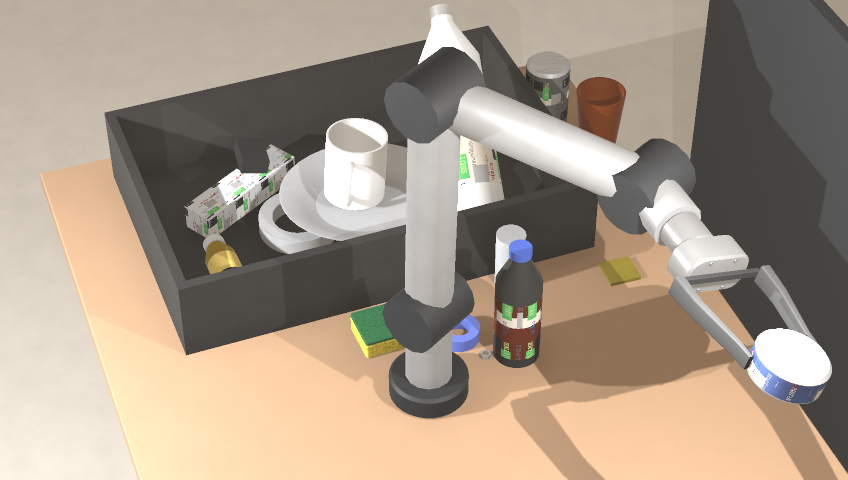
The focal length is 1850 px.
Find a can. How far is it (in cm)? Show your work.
Position in the image: (789, 366)
Opposite edges: (752, 348), (825, 384)
Size in the image = sqrt((825 - 752)^2 + (384 - 348)^2) = 81 px
Physical size ≈ 8.2 cm
Depth = focal length * physical size / size in the image = 1850 * 8.2 / 81 = 187.3 cm
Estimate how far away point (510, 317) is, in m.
2.39
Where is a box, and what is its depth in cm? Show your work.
Position in the image: (237, 195)
Opposite edges: (190, 228), (291, 155)
Size in the image = sqrt((291 - 190)^2 + (228 - 155)^2) = 125 px
Physical size ≈ 18.9 cm
Depth = focal length * physical size / size in the image = 1850 * 18.9 / 125 = 279.7 cm
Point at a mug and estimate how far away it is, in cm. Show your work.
Position in the image: (355, 163)
Opposite edges: (352, 209), (358, 118)
Size in the image = sqrt((358 - 352)^2 + (209 - 118)^2) = 91 px
Physical size ≈ 13.1 cm
Depth = focal length * physical size / size in the image = 1850 * 13.1 / 91 = 266.3 cm
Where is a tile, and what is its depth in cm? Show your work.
Position in the image: (619, 271)
Opposite edges: (604, 274), (635, 267)
Size in the image = sqrt((635 - 604)^2 + (274 - 267)^2) = 32 px
Physical size ≈ 4.6 cm
Depth = focal length * physical size / size in the image = 1850 * 4.6 / 32 = 265.9 cm
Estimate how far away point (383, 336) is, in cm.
245.3
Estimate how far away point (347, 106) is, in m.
2.81
